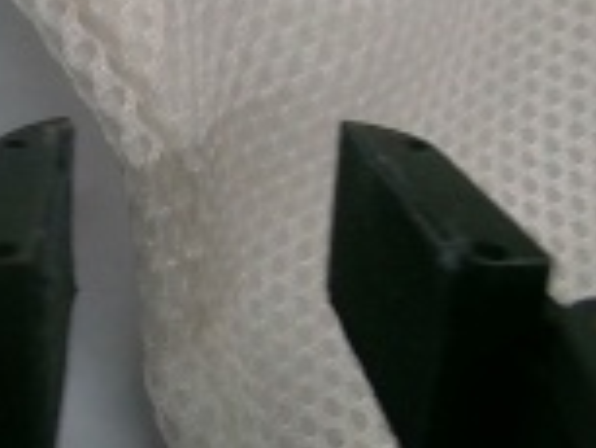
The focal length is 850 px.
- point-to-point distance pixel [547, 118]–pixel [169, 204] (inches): 3
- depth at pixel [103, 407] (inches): 4
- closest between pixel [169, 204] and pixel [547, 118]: pixel [169, 204]
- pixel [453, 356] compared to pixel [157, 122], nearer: pixel [453, 356]
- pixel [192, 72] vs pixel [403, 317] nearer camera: pixel [403, 317]
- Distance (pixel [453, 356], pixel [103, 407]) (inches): 2
